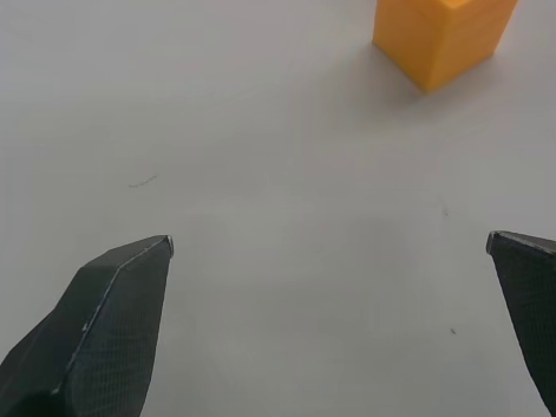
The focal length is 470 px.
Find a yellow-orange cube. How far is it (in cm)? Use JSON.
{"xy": [452, 5], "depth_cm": 12.5}
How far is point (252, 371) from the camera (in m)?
0.11
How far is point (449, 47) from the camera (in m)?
0.14
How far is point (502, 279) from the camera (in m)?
0.10
